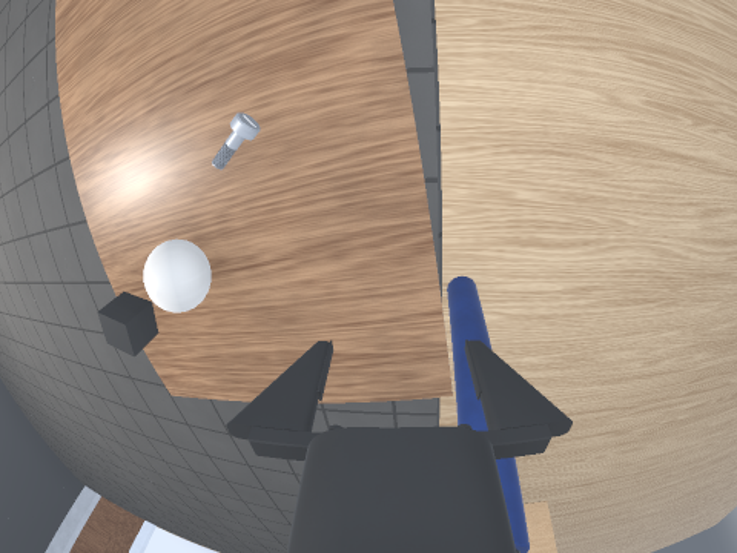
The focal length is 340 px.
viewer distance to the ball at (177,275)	16.3 cm.
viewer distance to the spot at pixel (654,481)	137.5 cm.
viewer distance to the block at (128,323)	19.8 cm.
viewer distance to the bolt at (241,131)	14.5 cm.
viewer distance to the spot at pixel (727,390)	99.0 cm.
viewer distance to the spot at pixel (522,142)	77.5 cm.
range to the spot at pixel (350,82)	14.1 cm.
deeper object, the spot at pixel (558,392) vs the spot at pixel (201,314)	The spot at pixel (558,392).
